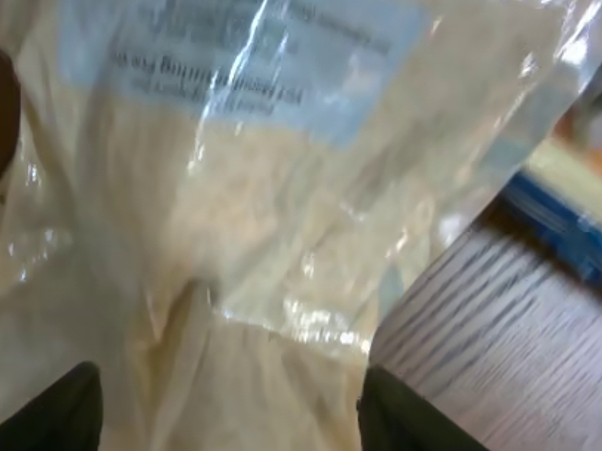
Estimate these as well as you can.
* **less depth (the point at 376,392 vs the point at 114,277):** the point at 376,392
* **less depth (the point at 274,303 vs the point at 565,324):** the point at 274,303
* **less depth (the point at 546,349 vs the point at 221,302):** the point at 221,302
